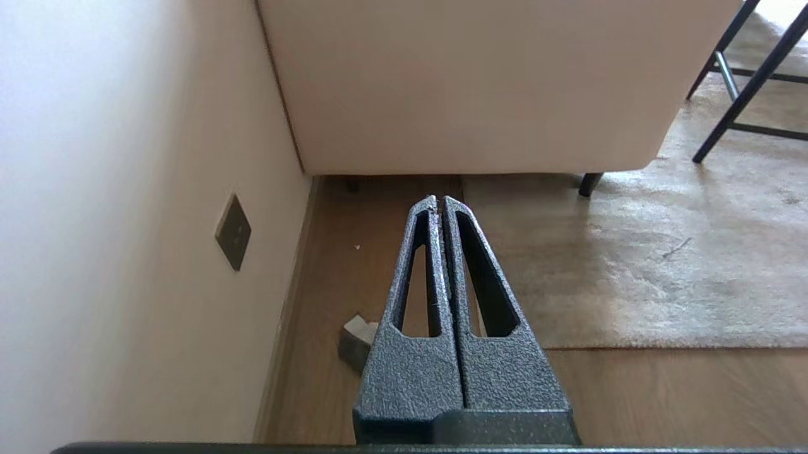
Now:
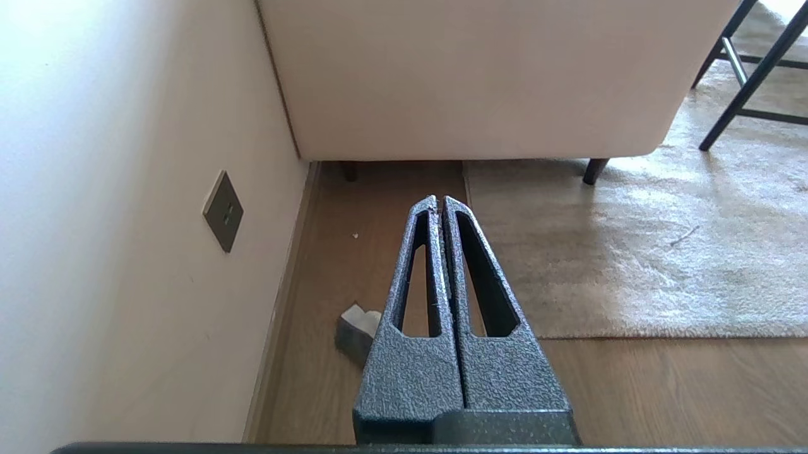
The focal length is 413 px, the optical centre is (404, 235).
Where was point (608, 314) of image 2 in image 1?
[602, 325]
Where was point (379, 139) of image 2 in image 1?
[381, 155]
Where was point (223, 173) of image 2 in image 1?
[233, 195]
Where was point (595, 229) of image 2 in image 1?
[590, 241]
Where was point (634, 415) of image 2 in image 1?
[625, 424]
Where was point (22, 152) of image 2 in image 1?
[64, 201]
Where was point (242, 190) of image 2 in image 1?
[249, 209]
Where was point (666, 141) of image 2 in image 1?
[661, 153]
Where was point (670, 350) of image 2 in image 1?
[660, 360]
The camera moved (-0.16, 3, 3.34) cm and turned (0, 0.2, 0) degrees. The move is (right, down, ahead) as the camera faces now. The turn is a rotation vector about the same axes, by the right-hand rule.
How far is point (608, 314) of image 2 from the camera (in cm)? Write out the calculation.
Same point in image 1: (602, 325)
Lens distortion: small
With the camera's turn undone = (602, 325) rotated by (0, -0.2, 0) degrees = (600, 325)
Parallax in y = 325 - 314 = 11 px
Pixels from centre = 325 - 235 = 90 px
Depth = (focal length * move down - pixels from centre * move ahead) / parallax = (413 * 3 - 90 * 3.34) / 11 = (1239 - 300.6) / 11 = 938.4 / 11 = 85.3 cm
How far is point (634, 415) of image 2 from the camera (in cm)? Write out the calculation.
Same point in image 1: (625, 424)
Lens distortion: small
With the camera's turn undone = (625, 424) rotated by (0, -0.2, 0) degrees = (623, 424)
Parallax in x = 623 - 634 = -11 px
Pixels from centre = 623 - 404 = 219 px
Depth = (focal length * move right - pixels from centre * move ahead) / parallax = (413 * (-0.16) - 219 * 3.34) / (-11) = (-66.08 - 731.46) / (-11) = -797.54 / (-11) = 72.5 cm
